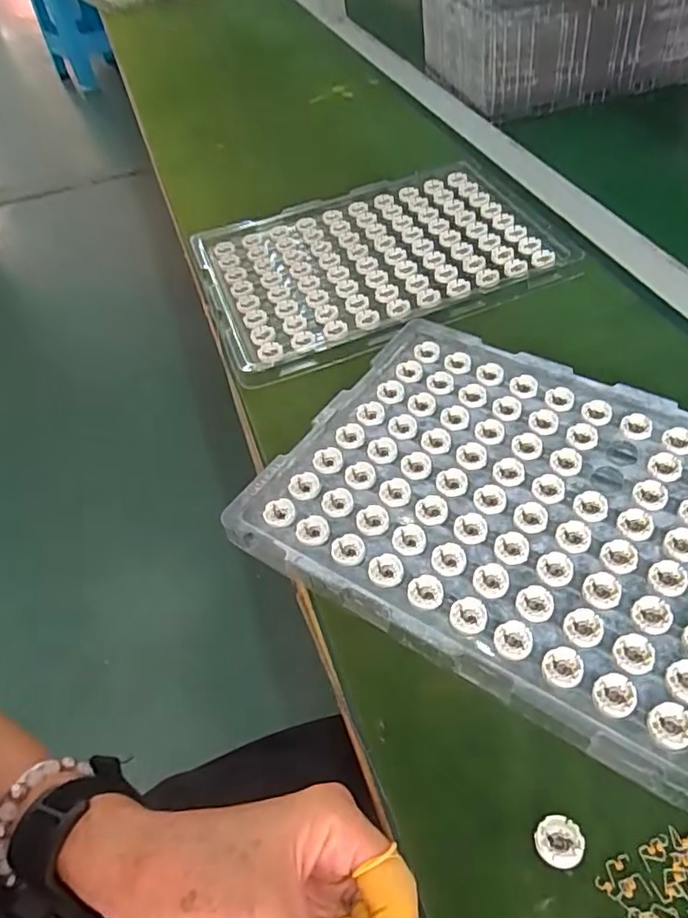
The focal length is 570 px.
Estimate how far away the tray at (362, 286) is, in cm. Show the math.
Opposite edges: (212, 324), (548, 221)
Real span ≈ 36.4 cm
Span in the image = √((548 - 212)² + (324 - 221)²) = 351 px
Depth = focal length × real span / span in the image = 570 × 36.4 / 351 = 59.1 cm
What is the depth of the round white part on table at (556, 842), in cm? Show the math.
Opposite edges: (559, 814), (559, 870)
Real span ≈ 2.8 cm
Span in the image = 870 - 814 = 56 px
Depth = focal length × real span / span in the image = 570 × 2.8 / 56 = 28.5 cm
